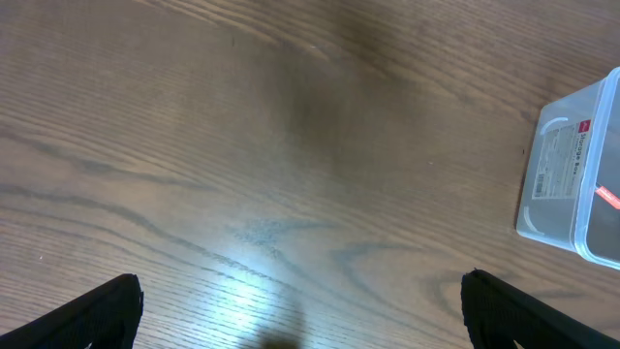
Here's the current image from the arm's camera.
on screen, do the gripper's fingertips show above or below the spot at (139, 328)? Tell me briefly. In the image, the gripper's fingertips are above the spot at (139, 328).
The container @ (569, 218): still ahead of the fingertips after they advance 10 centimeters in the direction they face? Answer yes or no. yes
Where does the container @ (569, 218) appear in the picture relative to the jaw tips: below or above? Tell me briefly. The container @ (569, 218) appears above the jaw tips in the picture.
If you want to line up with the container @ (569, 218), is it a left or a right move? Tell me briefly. Right, no doubt.
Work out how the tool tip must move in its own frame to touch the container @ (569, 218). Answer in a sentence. Shift 23.2 centimeters right, 8.6 centimeters down and 16.5 centimeters forward.
